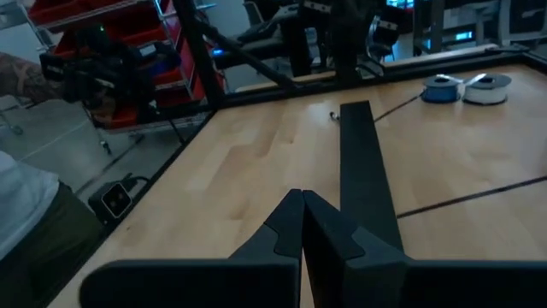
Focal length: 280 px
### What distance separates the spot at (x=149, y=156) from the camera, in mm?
The camera is 2535 mm from the spot at (x=149, y=156).

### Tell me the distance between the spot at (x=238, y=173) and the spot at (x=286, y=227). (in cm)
About 41.2 cm.

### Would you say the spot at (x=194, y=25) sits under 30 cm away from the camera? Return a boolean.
False

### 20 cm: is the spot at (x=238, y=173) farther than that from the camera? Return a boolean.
True

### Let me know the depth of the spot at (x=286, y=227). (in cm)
7.3 cm, roughly.

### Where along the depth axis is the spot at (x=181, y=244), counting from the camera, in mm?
Around 355 mm.

